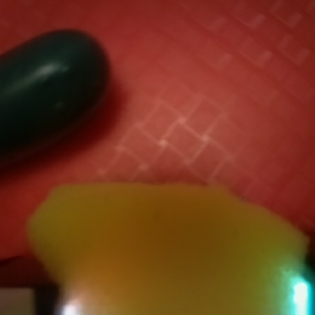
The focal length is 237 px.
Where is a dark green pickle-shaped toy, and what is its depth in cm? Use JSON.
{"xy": [24, 96], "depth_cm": 4.3}
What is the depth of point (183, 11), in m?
0.065
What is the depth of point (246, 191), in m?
0.064
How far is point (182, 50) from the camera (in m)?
0.064
